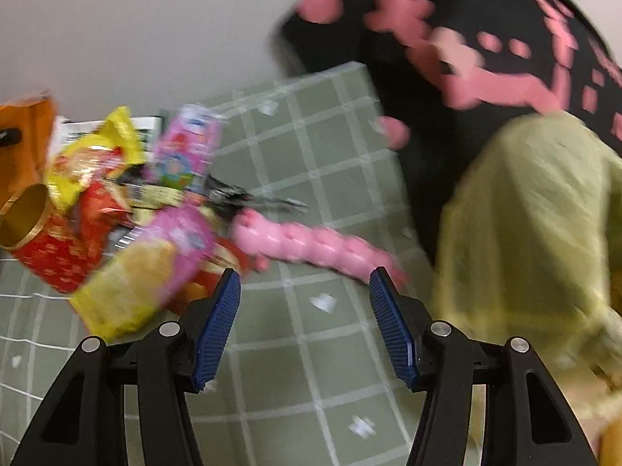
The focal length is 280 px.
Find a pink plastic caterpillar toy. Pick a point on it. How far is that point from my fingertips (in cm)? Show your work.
Where the fingertips would meet: pixel (307, 281), depth ≈ 12.9 cm
Pink plastic caterpillar toy: pixel (259, 238), depth ≈ 22.2 cm
Ahead = object depth − fingertip depth = 22.2 − 12.9 = 9.3 cm
Right of the fingertips ≈ -3.7 cm
Down from the fingertips ≈ -0.9 cm
Straight-line distance = √(ahead² + right² + down²) = √(9.3² + (-3.7)² + (-0.9)²) = 10.0 cm
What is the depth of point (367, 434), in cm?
13.2
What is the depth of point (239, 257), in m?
0.21
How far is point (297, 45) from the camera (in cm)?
28.7
